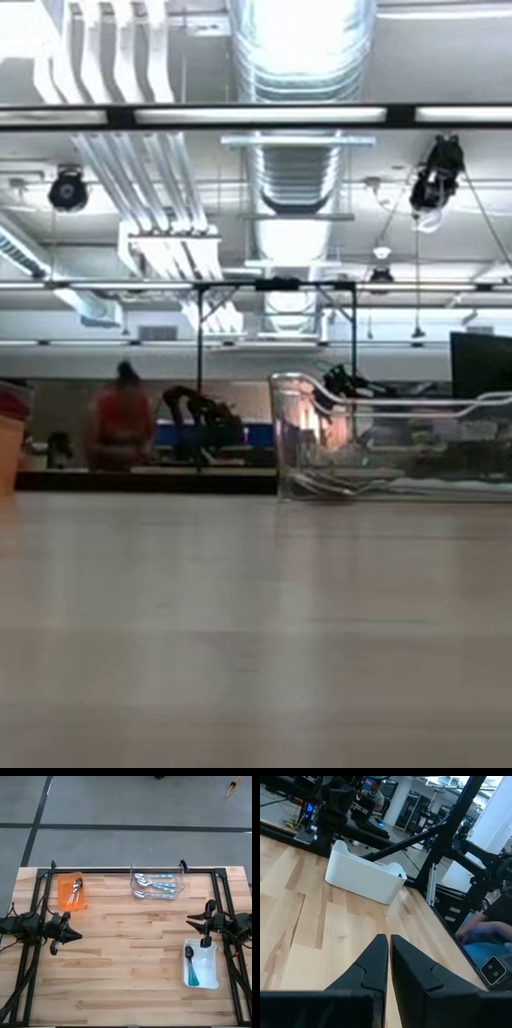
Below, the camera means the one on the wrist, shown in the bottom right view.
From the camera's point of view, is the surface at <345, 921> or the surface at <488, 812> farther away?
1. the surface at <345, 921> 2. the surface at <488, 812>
2.

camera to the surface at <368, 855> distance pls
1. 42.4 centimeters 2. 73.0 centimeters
2.

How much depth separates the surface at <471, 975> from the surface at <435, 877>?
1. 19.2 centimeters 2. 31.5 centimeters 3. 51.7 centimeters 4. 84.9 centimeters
2.

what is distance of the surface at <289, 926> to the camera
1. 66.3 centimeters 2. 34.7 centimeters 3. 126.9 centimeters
2.

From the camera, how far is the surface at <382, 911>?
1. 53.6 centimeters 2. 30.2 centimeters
1.

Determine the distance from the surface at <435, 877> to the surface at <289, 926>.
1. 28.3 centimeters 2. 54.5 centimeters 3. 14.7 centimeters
2.

